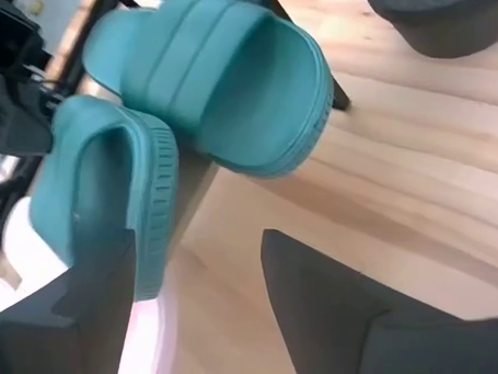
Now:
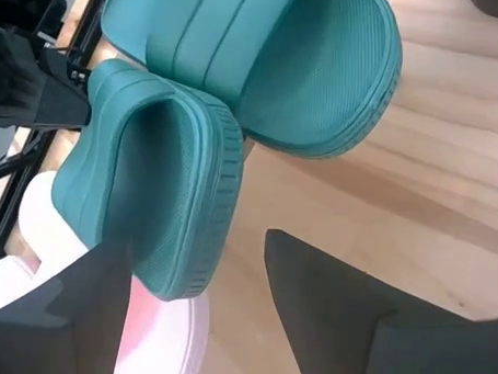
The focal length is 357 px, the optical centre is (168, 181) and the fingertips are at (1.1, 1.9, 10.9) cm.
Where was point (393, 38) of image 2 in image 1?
[323, 75]
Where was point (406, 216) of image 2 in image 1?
[364, 231]
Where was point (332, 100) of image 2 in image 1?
[277, 127]
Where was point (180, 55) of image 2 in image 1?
[149, 90]
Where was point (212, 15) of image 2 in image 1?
[177, 57]
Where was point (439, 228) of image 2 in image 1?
[393, 242]
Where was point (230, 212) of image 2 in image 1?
[169, 220]
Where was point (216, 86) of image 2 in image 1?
[179, 117]
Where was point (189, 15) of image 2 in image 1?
[158, 56]
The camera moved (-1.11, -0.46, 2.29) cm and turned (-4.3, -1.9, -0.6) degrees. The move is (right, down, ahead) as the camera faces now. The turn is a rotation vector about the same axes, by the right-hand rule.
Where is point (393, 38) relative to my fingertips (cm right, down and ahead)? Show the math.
In image 1: (323, 75)
Lens distortion: small
Corrected for the turn = (323, 75) rotated by (4.3, 1.9, 0.6) degrees = (343, 45)
Parallax in x = 343 - 393 = -50 px
Pixels from centre = 343 - 168 = 175 px
Depth = (focal length * move right - pixels from centre * move ahead) / parallax = (357 * (-1.11) - 175 * 2.29) / (-50) = (-396.27 - 400.75) / (-50) = -797.02 / (-50) = 15.9 cm
Right of the camera: about 10.2 cm
Down from the camera: about -6.4 cm
From the fingertips = (right, down, depth) - fingertips = (10.2, -6.4, 15.9) - (1.1, 1.9, 10.9) = (9.1, -8.3, 5.0) cm
Would the fingertips close on that exact spot? no
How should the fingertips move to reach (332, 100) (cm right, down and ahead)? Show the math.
In image 1: (277, 127)
Lens distortion: small
Corrected for the turn = (277, 127) rotated by (4.3, 1.9, 0.6) degrees = (292, 100)
Parallax in x = 292 - 332 = -40 px
Pixels from centre = 292 - 168 = 124 px
Depth = (focal length * move right - pixels from centre * move ahead) / parallax = (357 * (-1.11) - 124 * 2.29) / (-40) = (-396.27 - 283.96) / (-40) = -680.23 / (-40) = 17.0 cm
Right of the camera = (x - centre x) * depth / focal length = (332 - 168) * 17.0 / 357 = 7.8 cm
Down from the camera = (y - centre y) * depth / focal length = (100 - 181) * 17.0 / 357 = -3.9 cm
From the fingertips = (right, down, depth) - fingertips = (7.8, -3.9, 17.0) - (1.1, 1.9, 10.9) = (6.7, -5.8, 6.1) cm
Would the fingertips close on that exact spot? no
